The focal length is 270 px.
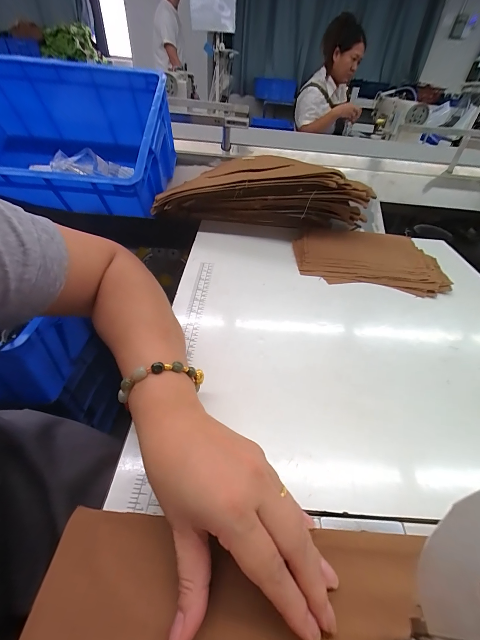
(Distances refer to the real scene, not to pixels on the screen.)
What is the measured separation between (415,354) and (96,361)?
0.802 meters

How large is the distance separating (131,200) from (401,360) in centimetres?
59.6

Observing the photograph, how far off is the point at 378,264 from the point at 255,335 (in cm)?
25.6

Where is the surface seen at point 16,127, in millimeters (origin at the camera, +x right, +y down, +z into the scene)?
(-602, -520, 720)

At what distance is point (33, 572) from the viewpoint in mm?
263

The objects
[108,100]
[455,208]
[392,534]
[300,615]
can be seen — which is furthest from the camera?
[455,208]

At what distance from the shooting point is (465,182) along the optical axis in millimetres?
822

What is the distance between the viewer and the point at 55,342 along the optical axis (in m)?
0.599

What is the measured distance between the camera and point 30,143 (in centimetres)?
75.1

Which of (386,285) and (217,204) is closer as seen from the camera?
(386,285)

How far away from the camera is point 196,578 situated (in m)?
0.163

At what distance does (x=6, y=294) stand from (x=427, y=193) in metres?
1.061

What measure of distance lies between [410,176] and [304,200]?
0.605 meters

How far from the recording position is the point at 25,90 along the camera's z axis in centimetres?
64.3

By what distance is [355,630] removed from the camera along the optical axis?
0.544ft

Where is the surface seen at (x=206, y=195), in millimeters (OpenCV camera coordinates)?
(-62, -232, 497)

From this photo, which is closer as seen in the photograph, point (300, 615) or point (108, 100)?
point (300, 615)

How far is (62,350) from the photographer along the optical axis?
2.056ft

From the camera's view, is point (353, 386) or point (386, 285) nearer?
point (386, 285)

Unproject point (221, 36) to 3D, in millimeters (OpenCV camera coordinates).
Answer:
(-90, -1349, 1269)

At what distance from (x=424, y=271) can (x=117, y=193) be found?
590 millimetres

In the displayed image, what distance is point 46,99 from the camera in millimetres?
662

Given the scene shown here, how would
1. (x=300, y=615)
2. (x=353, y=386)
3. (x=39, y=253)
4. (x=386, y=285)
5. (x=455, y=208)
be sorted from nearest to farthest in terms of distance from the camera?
(x=300, y=615), (x=39, y=253), (x=386, y=285), (x=353, y=386), (x=455, y=208)
